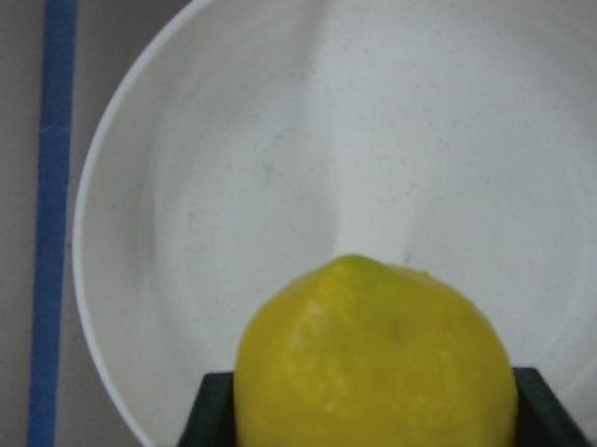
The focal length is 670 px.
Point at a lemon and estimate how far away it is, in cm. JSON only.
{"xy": [376, 398], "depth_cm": 12.2}
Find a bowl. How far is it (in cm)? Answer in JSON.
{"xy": [446, 97], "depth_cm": 20.2}
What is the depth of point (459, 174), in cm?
20.7
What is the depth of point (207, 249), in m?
0.215
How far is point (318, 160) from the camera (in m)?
0.208
